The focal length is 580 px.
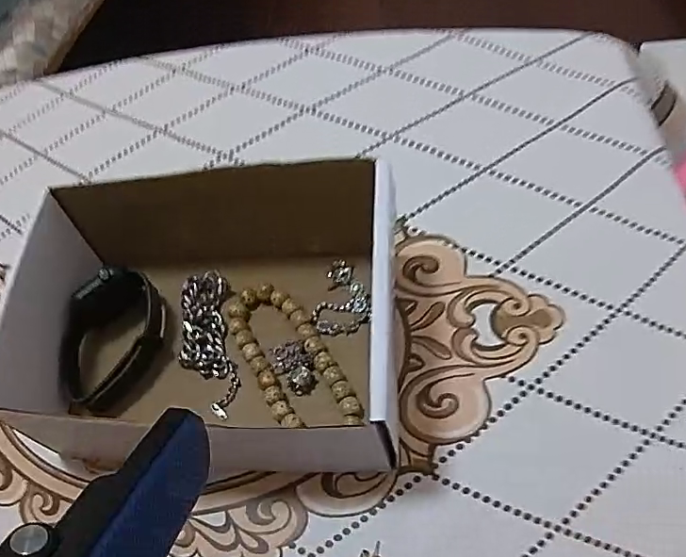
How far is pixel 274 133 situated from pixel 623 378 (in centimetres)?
25.6

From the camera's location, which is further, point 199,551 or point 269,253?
point 269,253

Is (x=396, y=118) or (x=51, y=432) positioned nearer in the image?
(x=51, y=432)

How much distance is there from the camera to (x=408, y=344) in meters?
0.279

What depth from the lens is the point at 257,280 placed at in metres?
0.307

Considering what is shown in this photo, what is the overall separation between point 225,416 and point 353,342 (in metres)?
0.072

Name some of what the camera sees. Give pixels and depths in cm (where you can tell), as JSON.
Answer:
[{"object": "silver chain", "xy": [204, 325]}, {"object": "open cardboard box", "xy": [30, 305], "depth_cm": 25.6}, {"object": "white table", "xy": [548, 363], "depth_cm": 26.1}, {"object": "beige bead bracelet", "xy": [289, 353]}, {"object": "black band", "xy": [115, 339]}]

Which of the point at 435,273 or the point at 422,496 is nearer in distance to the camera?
the point at 422,496

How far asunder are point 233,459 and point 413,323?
0.110m

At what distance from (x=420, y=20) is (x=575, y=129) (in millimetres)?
926

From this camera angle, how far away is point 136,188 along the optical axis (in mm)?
270

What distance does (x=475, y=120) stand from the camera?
351 mm

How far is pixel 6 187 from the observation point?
38.5cm

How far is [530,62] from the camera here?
377mm

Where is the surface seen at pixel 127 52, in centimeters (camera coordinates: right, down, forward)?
(-52.3, -51.2, 122.7)

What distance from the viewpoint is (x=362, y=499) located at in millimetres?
242

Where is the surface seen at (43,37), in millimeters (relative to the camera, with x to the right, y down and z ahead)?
(-348, -258, 551)

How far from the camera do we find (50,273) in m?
0.274
